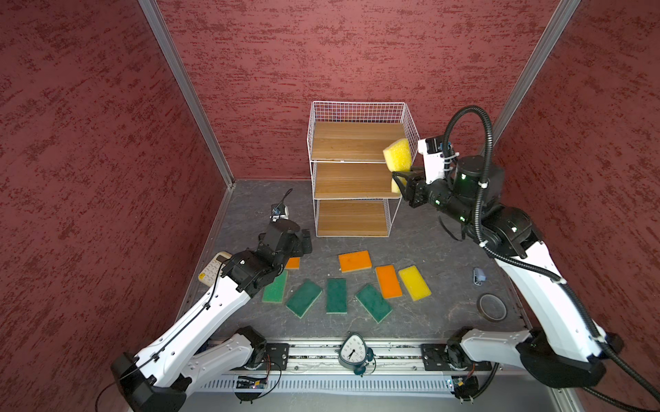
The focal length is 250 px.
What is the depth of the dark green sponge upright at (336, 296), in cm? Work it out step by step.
Endpoints: (336, 278), (336, 313)
True size ~ 11.8 cm
Size in pixels = 313 - 278 = 35 px
Depth = focal length * true size / size in pixels = 250 * 11.8 / 35 = 84.3 cm
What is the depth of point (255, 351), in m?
0.655
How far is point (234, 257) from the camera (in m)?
0.503
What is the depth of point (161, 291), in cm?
80.1
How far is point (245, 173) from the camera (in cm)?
125.6
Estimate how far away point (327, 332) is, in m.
0.811
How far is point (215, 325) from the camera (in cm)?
45.3
